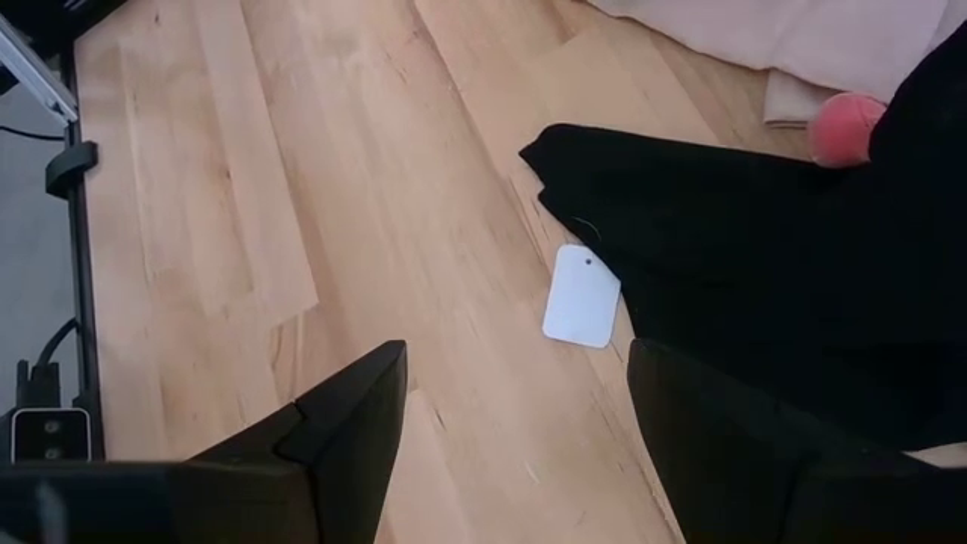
sideways offset the small white tag vs gripper
right: 4.4 cm
How far is the small white tag from me, looking through this camera?
26.2 cm
